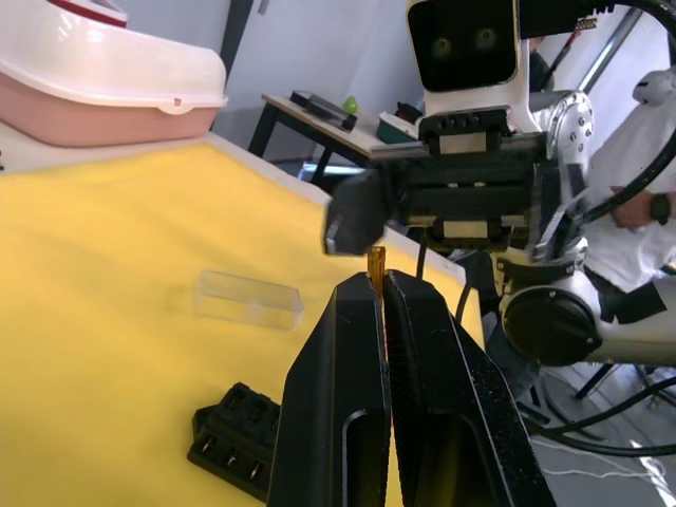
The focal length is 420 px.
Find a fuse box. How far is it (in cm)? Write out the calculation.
Location: (233, 428)
Edge pixels: (226, 481), (241, 384)
Size in pixels = √((241 - 226)² + (481 - 384)²) = 98 px
Actual size ≈ 5.2 cm
Distance from the camera = focal length · actual size / size in pixels = 420 · 5.2 / 98 = 22.3 cm
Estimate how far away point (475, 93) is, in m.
0.174
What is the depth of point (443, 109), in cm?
18.4
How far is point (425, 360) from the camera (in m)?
0.064
